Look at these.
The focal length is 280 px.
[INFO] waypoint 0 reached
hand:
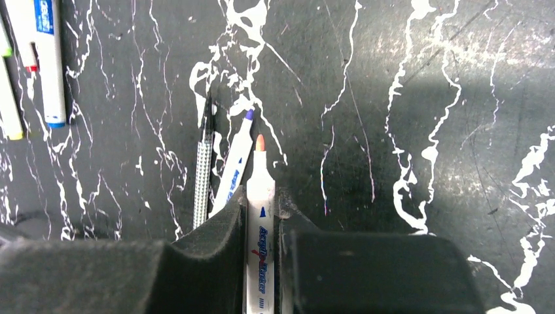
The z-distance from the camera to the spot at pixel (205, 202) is 21 cm.
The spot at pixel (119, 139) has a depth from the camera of 24 cm.
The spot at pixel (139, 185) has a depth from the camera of 24 cm.
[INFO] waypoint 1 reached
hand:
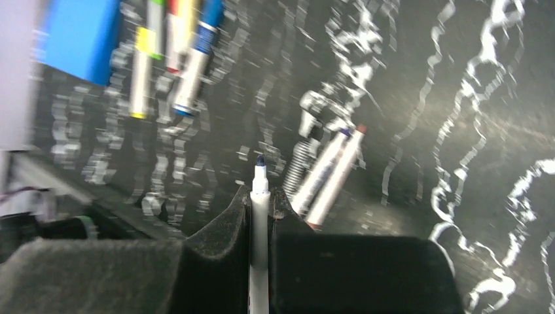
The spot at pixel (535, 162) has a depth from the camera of 21 cm.
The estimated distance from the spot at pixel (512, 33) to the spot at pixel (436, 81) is 6 cm.
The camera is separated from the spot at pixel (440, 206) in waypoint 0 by 15 cm.
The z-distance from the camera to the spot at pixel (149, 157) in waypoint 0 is 23 cm.
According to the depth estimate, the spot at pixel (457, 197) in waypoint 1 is 23 cm from the camera.
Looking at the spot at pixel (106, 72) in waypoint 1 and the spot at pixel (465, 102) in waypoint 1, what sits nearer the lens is the spot at pixel (465, 102) in waypoint 1.
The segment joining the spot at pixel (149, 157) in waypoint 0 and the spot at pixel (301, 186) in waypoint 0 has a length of 13 cm.
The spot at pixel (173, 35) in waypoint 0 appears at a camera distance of 19 cm.
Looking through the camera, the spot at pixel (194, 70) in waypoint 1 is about 34 cm away.
